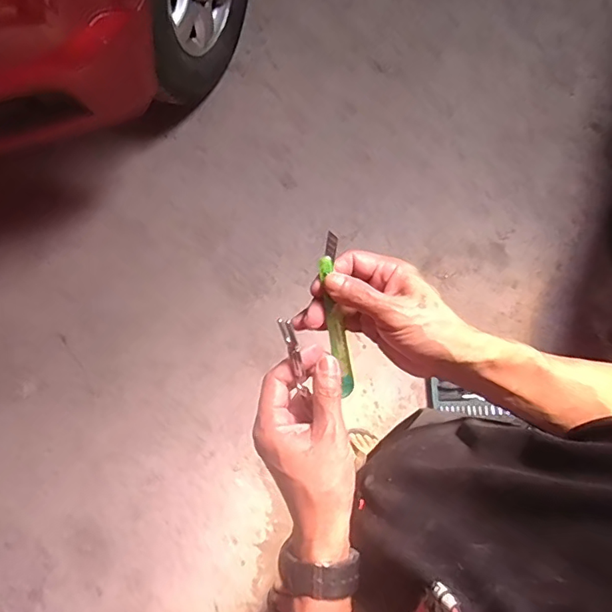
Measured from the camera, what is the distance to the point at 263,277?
1.513m

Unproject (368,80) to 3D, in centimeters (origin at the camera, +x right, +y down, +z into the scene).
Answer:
(21.8, -78.1, 177.5)

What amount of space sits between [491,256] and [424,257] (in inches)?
8.06

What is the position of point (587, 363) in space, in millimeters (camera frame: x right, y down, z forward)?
(246, 50, 447)

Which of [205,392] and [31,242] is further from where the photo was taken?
[31,242]

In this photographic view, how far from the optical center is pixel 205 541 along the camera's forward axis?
4.257 ft

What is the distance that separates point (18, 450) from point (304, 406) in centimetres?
124.9

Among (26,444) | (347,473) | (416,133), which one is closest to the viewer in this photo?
(347,473)

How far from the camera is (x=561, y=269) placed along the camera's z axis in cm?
151.1

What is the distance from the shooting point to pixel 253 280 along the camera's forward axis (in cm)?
151.0

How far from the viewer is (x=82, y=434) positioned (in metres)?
1.396

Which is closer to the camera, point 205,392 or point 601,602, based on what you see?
point 601,602

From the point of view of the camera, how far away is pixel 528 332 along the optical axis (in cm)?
151.0

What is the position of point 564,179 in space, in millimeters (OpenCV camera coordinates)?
(843, -411, 1669)

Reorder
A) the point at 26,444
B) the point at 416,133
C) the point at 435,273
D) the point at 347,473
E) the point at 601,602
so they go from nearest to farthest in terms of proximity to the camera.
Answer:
the point at 601,602 → the point at 347,473 → the point at 26,444 → the point at 435,273 → the point at 416,133

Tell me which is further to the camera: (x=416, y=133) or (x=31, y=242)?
(x=416, y=133)

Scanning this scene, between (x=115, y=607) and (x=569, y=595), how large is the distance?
4.350 feet

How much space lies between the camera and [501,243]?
158.1cm

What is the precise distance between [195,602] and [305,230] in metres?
1.056

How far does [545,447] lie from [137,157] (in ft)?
5.219

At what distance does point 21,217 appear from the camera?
1583 mm

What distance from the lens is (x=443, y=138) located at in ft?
5.736

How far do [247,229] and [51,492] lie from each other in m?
0.899
